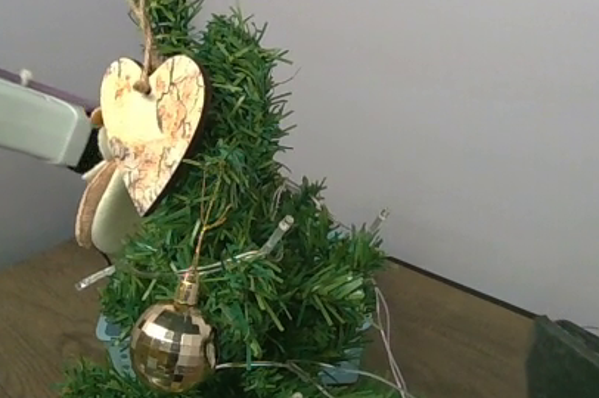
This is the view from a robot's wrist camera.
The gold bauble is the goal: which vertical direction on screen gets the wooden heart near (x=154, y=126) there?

down

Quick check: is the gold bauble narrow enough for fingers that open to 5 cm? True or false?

true

